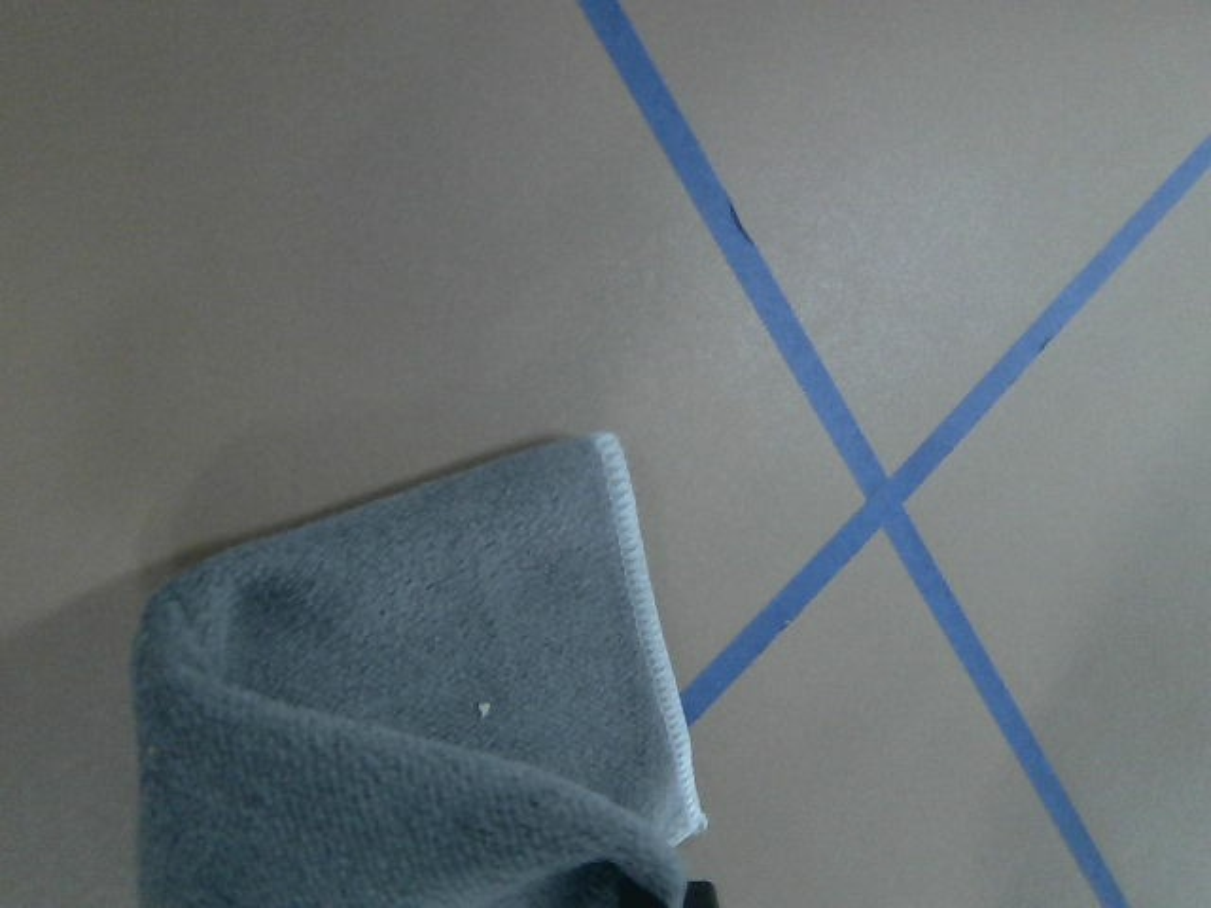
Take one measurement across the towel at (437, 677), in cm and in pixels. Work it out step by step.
Actual size ≈ 12.8 cm
Opposite edges: (135, 688), (670, 670)
Apparent size = √((670 - 135)² + (688 - 670)²) = 535 px
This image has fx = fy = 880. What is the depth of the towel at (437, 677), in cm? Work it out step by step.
Depth = focal length · actual size / apparent size = 880 · 12.8 / 535 = 21.1 cm
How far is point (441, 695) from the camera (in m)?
0.21
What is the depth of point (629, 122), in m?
0.22
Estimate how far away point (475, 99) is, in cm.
20.5
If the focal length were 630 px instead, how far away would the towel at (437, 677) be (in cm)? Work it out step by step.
Depth = focal length · actual size / apparent size = 630 · 12.8 / 535 = 15.1 cm
